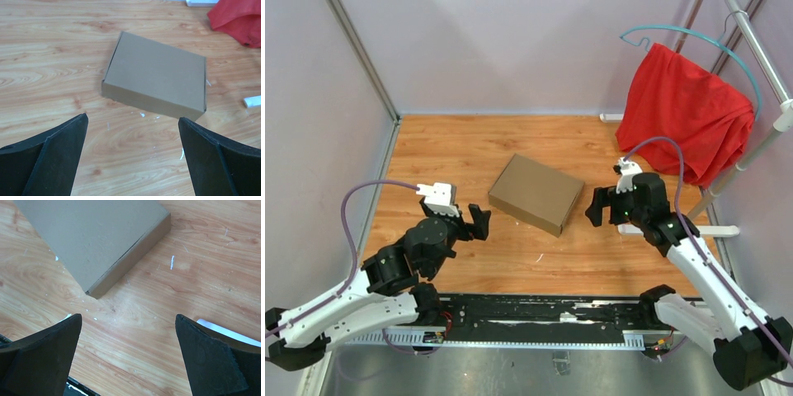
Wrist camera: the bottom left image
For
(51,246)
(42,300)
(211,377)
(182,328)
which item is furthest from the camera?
(42,300)

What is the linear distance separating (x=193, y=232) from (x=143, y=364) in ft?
0.849

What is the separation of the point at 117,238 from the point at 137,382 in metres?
0.262

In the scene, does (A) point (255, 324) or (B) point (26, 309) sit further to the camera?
(B) point (26, 309)

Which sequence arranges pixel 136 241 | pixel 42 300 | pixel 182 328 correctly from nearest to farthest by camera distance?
pixel 182 328 < pixel 136 241 < pixel 42 300

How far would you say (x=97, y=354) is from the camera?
1.055ft

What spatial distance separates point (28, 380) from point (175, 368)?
0.263 meters

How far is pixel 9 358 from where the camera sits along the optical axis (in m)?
0.060

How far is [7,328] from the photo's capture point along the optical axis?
38.4 cm

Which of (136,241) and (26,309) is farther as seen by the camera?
(26,309)

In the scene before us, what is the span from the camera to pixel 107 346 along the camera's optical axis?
31.7cm

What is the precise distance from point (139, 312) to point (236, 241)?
20.7cm

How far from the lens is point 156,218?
24.1 centimetres

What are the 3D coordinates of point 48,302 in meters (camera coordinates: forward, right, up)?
(0.357, -0.184, -0.011)

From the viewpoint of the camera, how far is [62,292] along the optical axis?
1.146 ft

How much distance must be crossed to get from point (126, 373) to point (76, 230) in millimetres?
279

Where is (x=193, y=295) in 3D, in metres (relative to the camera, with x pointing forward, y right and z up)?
(0.281, 0.114, 0.002)

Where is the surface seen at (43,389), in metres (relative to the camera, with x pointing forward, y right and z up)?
(0.084, -0.046, -0.049)

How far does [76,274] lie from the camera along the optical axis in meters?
0.272

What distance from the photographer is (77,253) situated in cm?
27.3

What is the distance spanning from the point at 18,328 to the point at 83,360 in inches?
7.27

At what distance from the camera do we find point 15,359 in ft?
0.207
